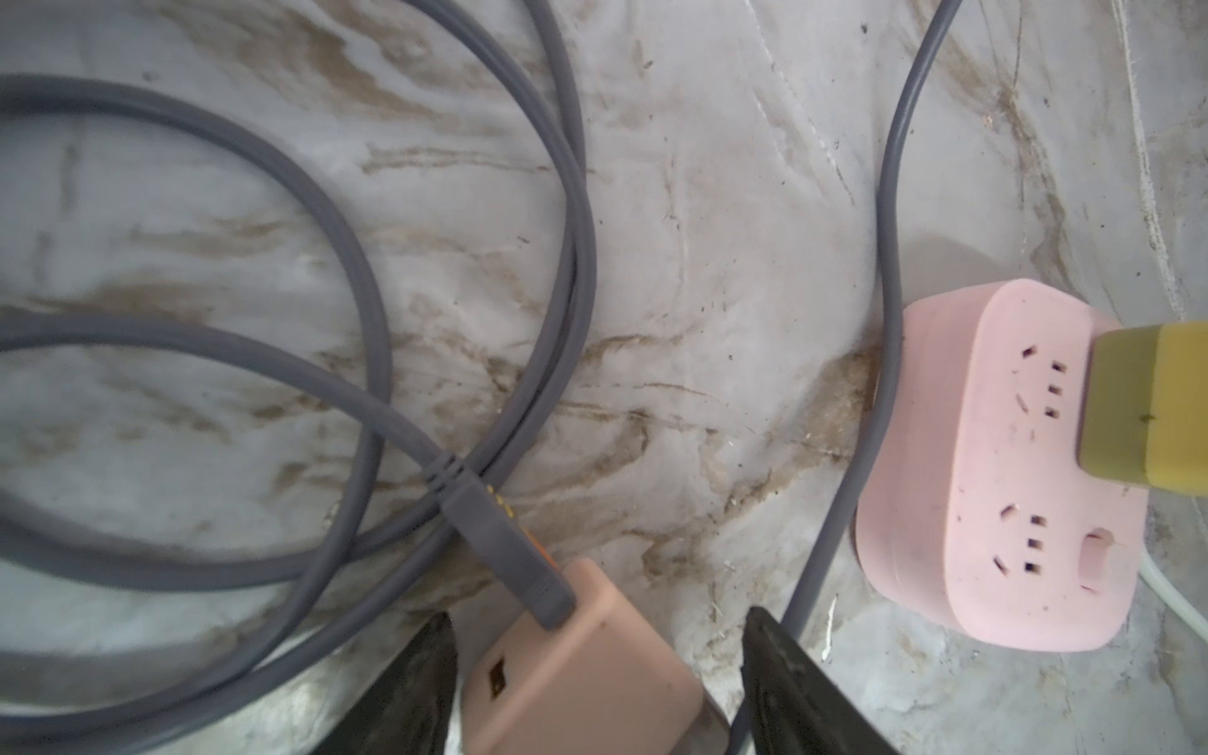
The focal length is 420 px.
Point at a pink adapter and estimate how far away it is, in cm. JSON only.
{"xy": [1000, 541], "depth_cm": 11.3}
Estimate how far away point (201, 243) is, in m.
0.08
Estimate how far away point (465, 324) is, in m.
0.10
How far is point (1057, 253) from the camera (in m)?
0.17
